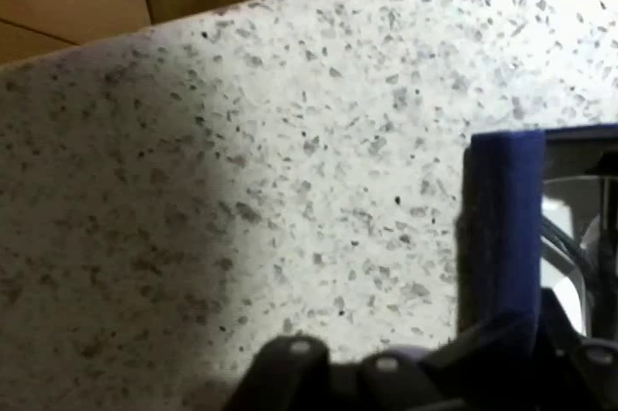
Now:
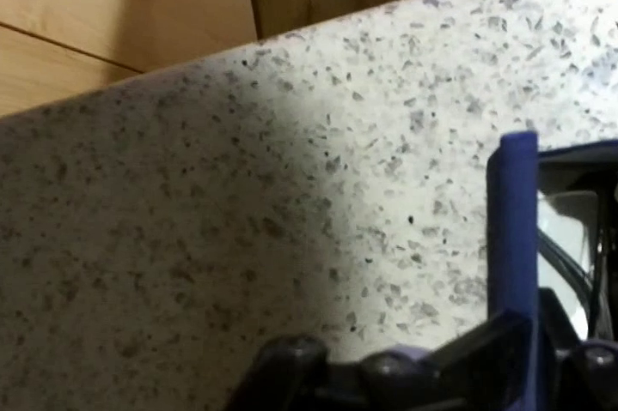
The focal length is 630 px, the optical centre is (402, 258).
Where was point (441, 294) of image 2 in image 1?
[432, 274]
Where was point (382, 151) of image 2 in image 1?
[365, 130]
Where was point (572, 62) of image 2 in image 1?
[557, 39]
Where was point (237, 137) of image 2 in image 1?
[201, 117]
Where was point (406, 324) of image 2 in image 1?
[397, 305]
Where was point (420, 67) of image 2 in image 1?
[402, 42]
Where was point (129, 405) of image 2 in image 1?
[95, 408]
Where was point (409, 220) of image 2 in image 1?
[396, 200]
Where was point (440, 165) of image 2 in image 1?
[426, 144]
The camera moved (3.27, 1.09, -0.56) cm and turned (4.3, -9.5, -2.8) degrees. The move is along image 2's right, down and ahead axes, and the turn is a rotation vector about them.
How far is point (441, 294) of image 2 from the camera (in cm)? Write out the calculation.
Match in image 1: (432, 274)
Lens distortion: small
Corrected for the turn = (432, 274) rotated by (-4.3, 9.5, 2.8) degrees = (537, 327)
Shift in x = 537 - 441 = 96 px
Pixels from centre = 537 - 402 = 135 px
Depth = (focal length * move right - pixels from centre * move ahead) / shift = (630 * 3.27 - 135 * (-0.56)) / 96 = (2060.1 - (-75.6)) / 96 = 2135.7 / 96 = 22.2 cm
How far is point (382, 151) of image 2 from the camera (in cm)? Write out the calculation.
Match in image 1: (365, 130)
Lens distortion: small
Corrected for the turn = (365, 130) rotated by (-4.3, 9.5, 2.8) degrees = (475, 179)
Shift in x = 475 - 382 = 93 px
Pixels from centre = 475 - 402 = 73 px
Depth = (focal length * move right - pixels from centre * move ahead) / shift = (630 * 3.27 - 73 * (-0.56)) / 93 = (2060.1 - (-40.88)) / 93 = 2100.98 / 93 = 22.6 cm
